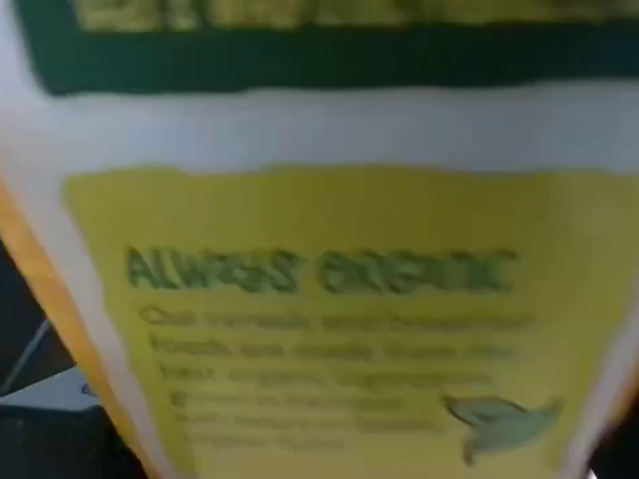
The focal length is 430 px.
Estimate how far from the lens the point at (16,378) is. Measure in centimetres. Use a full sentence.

The point at (16,378) sits 19.6 centimetres from the camera.

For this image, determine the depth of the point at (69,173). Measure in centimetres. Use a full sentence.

In this image, the depth of the point at (69,173) is roughly 4.3 centimetres.

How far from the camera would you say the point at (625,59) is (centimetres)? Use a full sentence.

In camera coordinates, the point at (625,59) has a depth of 3.5 centimetres.

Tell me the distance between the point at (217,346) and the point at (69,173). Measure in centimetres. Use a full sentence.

A straight line from the point at (217,346) to the point at (69,173) would be 2.4 centimetres long.

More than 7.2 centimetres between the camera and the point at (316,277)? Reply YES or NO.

NO

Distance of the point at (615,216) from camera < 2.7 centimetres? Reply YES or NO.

NO

